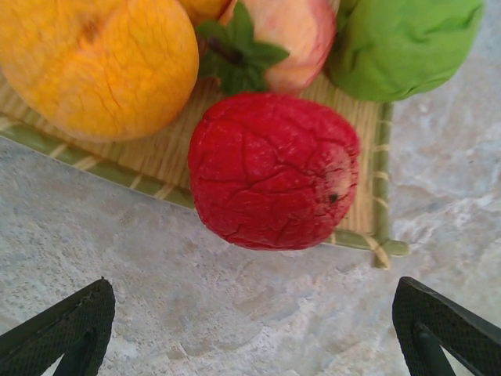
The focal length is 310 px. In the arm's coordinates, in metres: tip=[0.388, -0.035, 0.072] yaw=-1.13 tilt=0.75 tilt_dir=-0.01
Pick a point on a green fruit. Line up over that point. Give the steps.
Green fruit: pixel (403, 39)
Where the gripper would land: (205, 276)
Gap right in the image ~ 0.073 m
Gap up in the image ~ 0.106 m
Image right, in the arm's axes = (cos(yaw), sin(yaw)) = (cos(-1.13), sin(-1.13)) = (0.427, -0.904)
Image up, in the arm's axes = (-sin(yaw), cos(yaw)) = (0.904, 0.427)
Move = gap right * image right + gap up * image up = 0.073 * (0.427, -0.904) + 0.106 * (0.904, 0.427) = (0.127, -0.021) m
Goal = tip + move = (0.388, -0.035) + (0.127, -0.021) = (0.515, -0.056) m
Distance to move = sqrt(0.127**2 + (-0.021)**2) = 0.129 m
Already lined up (within 0.02 m)? 0.129 >= 0.02, so no
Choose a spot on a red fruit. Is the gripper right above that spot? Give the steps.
Red fruit: pixel (274, 168)
Where the gripper would land: (205, 276)
Gap right in the image ~ 0.004 m
Gap up in the image ~ 0.039 m
Image right, in the arm's axes = (cos(yaw), sin(yaw)) = (cos(-1.13), sin(-1.13)) = (0.427, -0.904)
Image up, in the arm's axes = (-sin(yaw), cos(yaw)) = (0.904, 0.427)
Move = gap right * image right + gap up * image up = 0.004 * (0.427, -0.904) + 0.039 * (0.904, 0.427) = (0.037, 0.013) m
Goal = tip + move = (0.388, -0.035) + (0.037, 0.013) = (0.425, -0.022) m
Distance to move = sqrt(0.037**2 + 0.013**2) = 0.039 m
Lined up (within 0.02 m)? 0.039 >= 0.02, so no
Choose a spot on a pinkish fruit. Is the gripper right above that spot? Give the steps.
Pinkish fruit: pixel (293, 34)
Where the gripper would land: (205, 276)
Gap right in the image ~ 0.017 m
Gap up in the image ~ 0.094 m
Image right, in the arm's axes = (cos(yaw), sin(yaw)) = (cos(-1.13), sin(-1.13)) = (0.427, -0.904)
Image up, in the arm's axes = (-sin(yaw), cos(yaw)) = (0.904, 0.427)
Move = gap right * image right + gap up * image up = 0.017 * (0.427, -0.904) + 0.094 * (0.904, 0.427) = (0.092, 0.025) m
Goal = tip + move = (0.388, -0.035) + (0.092, 0.025) = (0.480, -0.010) m
Distance to move = sqrt(0.092**2 + 0.025**2) = 0.095 m
Lined up (within 0.02 m)? 0.095 >= 0.02, so no
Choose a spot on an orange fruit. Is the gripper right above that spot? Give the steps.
Orange fruit: pixel (98, 63)
Where the gripper would land: (205, 276)
Gap right in the image ~ -0.049 m
Gap up in the image ~ 0.069 m
Image right, in the arm's axes = (cos(yaw), sin(yaw)) = (cos(-1.13), sin(-1.13)) = (0.427, -0.904)
Image up, in the arm's axes = (-sin(yaw), cos(yaw)) = (0.904, 0.427)
Move = gap right * image right + gap up * image up = -0.049 * (0.427, -0.904) + 0.069 * (0.904, 0.427) = (0.041, 0.074) m
Goal = tip + move = (0.388, -0.035) + (0.041, 0.074) = (0.429, 0.039) m
Distance to move = sqrt(0.041**2 + 0.074**2) = 0.085 m
Lined up (within 0.02 m)? 0.085 >= 0.02, so no
